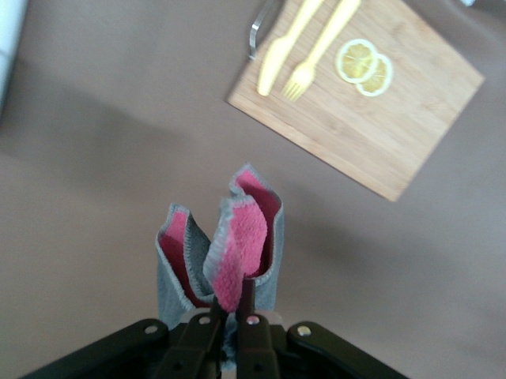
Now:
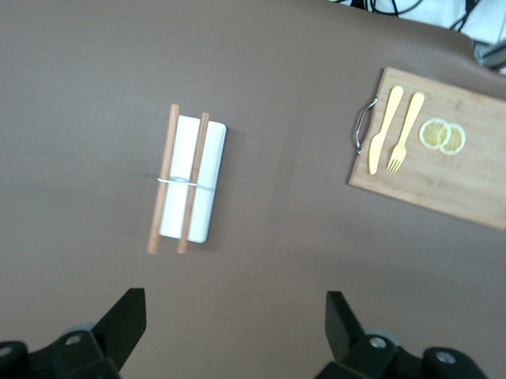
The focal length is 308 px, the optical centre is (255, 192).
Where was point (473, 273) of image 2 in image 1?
[346, 242]
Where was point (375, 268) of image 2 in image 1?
hidden
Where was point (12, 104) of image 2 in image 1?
out of view
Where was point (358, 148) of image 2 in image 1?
[252, 51]
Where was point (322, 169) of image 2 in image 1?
[194, 70]
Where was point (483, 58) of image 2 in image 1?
out of view
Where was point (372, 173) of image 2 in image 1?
[262, 94]
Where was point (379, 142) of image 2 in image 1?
[281, 51]
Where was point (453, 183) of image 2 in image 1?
[358, 135]
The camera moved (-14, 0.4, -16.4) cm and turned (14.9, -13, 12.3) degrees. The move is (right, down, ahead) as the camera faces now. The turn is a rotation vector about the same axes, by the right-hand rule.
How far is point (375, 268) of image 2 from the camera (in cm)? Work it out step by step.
Same point in image 1: hidden, so can't triangulate
Depth: about 62.6 cm
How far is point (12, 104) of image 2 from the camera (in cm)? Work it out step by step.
Same point in image 1: out of view, so can't triangulate
Depth: about 59.8 cm
